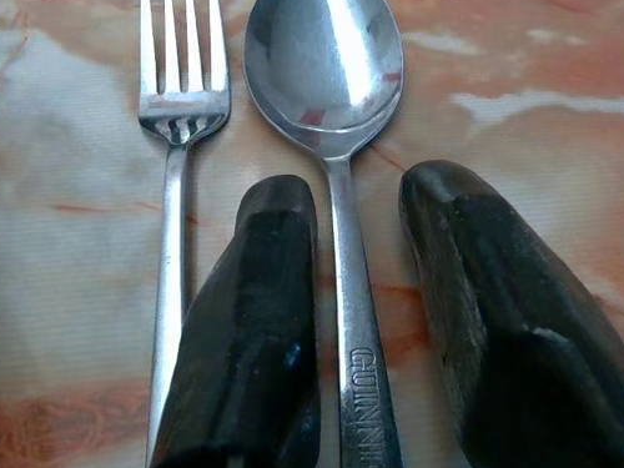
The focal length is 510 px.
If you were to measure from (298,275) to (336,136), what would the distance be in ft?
0.18

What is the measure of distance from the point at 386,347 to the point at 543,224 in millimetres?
48

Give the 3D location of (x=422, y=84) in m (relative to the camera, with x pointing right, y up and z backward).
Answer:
(0.030, 0.041, -0.134)

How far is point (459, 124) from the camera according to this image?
12.7cm

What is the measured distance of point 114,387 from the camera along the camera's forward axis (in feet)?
0.29

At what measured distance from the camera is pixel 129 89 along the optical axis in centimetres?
13.1

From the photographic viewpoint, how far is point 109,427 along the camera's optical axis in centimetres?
8.6

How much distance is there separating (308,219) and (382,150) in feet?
0.11

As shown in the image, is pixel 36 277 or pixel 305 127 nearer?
pixel 36 277

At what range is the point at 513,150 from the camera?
124mm

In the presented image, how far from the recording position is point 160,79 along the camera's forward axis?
13.1 cm

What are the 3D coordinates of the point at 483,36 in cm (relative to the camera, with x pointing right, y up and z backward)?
(5.1, 5.9, -14.8)

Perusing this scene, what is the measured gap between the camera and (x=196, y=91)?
127mm

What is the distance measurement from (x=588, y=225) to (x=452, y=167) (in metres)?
0.03

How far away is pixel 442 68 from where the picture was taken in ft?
0.46

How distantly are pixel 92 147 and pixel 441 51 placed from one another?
0.324ft

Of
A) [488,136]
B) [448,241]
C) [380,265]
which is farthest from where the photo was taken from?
[488,136]

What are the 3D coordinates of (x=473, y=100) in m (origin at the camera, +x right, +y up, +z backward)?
(0.043, 0.036, -0.132)

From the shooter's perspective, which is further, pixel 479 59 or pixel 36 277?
pixel 479 59

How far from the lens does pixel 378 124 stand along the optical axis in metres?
0.13

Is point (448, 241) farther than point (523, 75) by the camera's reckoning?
No

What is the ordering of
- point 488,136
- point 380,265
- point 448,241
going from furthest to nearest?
point 488,136, point 380,265, point 448,241
